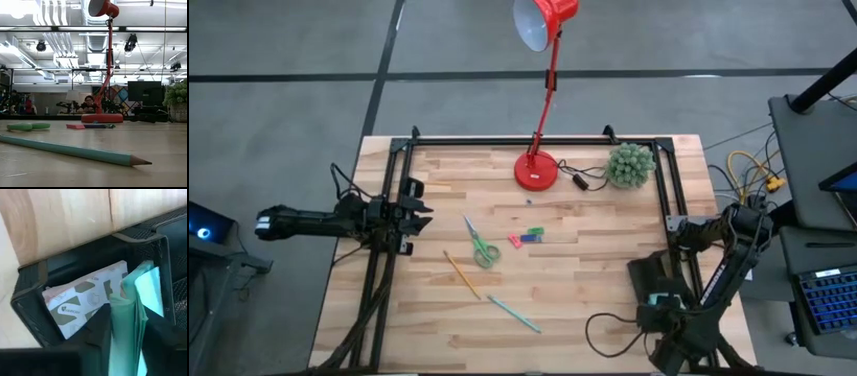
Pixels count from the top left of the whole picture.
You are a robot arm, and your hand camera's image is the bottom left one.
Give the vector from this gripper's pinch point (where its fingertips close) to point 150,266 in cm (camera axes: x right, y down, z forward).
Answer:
(1.9, -2.9, 1.0)

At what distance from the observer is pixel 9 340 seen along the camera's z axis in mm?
167

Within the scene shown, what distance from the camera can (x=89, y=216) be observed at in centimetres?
14.0

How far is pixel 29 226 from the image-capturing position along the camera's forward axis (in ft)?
0.438

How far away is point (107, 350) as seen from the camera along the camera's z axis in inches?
3.05

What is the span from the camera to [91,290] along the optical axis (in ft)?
0.485

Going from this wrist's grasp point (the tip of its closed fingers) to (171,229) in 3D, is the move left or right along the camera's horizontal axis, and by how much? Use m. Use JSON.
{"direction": "right", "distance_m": 0.056}

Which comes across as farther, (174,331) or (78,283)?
(78,283)

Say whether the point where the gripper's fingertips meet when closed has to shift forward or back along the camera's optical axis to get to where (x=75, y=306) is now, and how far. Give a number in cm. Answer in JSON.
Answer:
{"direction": "forward", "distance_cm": 4.1}

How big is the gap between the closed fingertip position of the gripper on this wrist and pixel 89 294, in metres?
0.049

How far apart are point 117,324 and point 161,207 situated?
0.122 metres

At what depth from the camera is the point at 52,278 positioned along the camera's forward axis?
0.476 ft

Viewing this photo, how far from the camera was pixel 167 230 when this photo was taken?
0.524ft

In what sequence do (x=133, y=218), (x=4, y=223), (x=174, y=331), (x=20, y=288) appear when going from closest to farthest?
(x=174, y=331) < (x=20, y=288) < (x=4, y=223) < (x=133, y=218)

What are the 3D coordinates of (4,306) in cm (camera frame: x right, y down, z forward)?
(-7.6, 2.1, 15.3)

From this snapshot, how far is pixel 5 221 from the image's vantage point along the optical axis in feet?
0.422

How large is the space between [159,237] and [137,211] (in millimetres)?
52

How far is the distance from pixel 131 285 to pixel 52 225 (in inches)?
3.19

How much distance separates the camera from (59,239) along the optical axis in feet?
0.466

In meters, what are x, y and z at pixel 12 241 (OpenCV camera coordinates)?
(-0.061, -0.031, 0.135)

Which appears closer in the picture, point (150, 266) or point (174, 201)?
point (150, 266)

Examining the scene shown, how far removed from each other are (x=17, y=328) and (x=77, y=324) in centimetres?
5.6

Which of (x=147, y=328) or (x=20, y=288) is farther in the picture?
(x=20, y=288)

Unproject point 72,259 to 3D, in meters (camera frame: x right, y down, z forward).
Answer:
(-0.017, -0.019, 0.144)

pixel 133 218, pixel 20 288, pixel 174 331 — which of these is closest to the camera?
pixel 174 331

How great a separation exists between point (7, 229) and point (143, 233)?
10.1 cm

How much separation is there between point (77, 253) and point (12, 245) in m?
0.050
